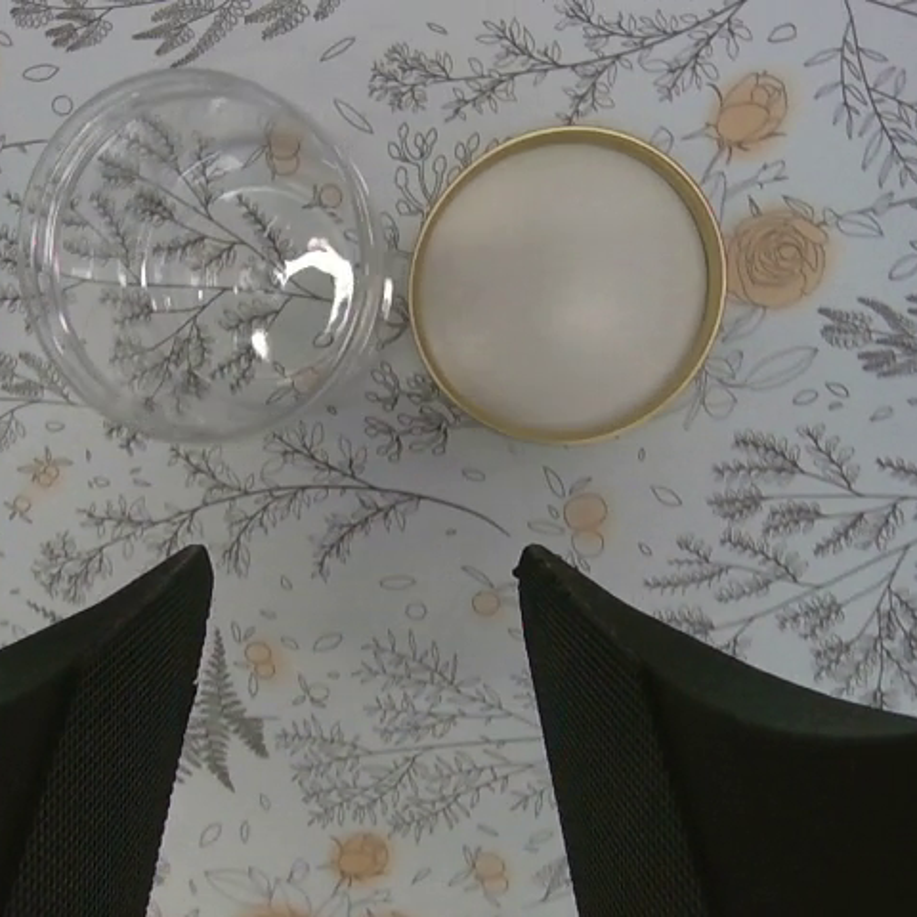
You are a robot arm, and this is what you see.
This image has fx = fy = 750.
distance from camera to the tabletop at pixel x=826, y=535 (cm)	22.0
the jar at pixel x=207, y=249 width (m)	0.112
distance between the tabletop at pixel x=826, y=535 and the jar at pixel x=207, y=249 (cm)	20.3
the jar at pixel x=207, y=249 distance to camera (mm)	227
